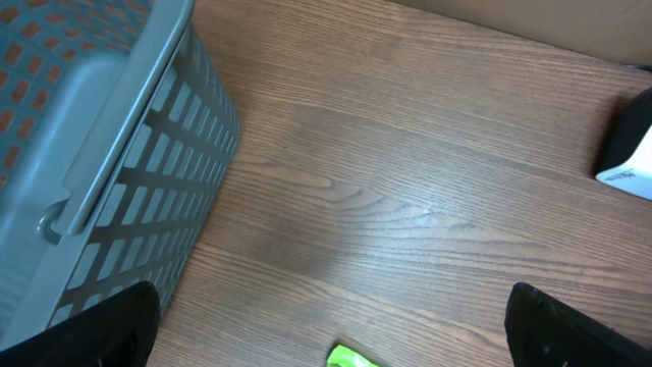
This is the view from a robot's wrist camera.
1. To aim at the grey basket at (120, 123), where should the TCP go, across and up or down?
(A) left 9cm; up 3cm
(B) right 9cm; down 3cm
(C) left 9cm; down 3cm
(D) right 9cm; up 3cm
A
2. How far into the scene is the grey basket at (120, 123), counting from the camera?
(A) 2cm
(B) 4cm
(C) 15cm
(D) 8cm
C
